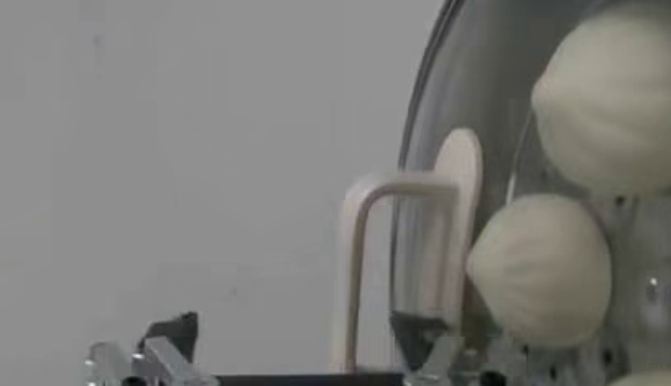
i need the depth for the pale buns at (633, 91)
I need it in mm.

209 millimeters, roughly.

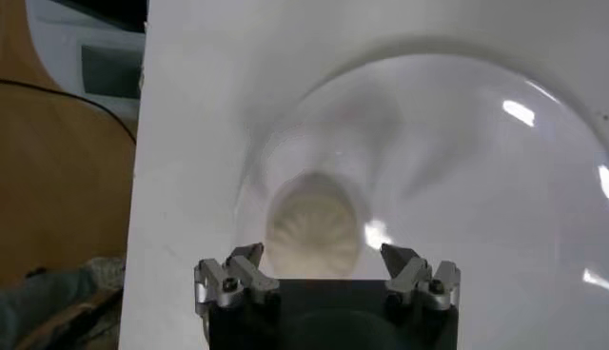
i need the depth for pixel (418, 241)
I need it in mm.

270 millimeters, roughly.

